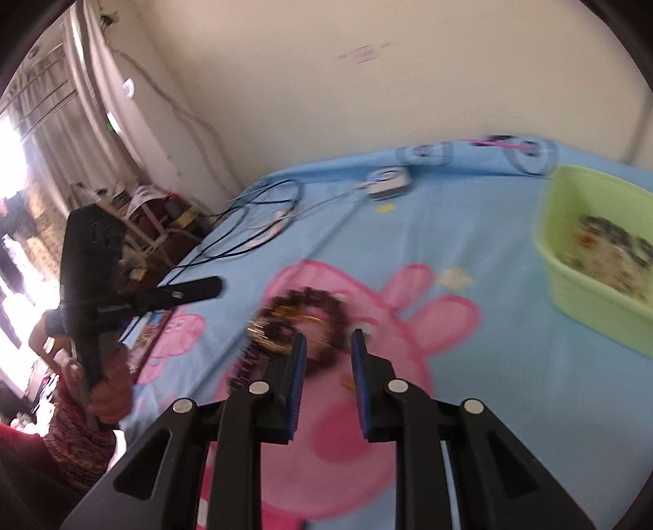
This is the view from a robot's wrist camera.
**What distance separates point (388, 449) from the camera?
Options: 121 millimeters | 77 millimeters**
121 millimeters

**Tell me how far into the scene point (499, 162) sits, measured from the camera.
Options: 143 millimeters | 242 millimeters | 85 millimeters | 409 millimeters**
242 millimeters

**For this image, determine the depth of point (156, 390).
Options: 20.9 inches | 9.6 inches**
9.6 inches

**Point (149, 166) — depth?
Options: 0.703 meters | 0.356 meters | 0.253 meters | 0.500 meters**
0.703 meters

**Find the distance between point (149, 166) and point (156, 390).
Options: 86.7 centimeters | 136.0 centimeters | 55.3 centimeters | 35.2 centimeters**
86.7 centimeters

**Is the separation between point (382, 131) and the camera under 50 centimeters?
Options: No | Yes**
Yes

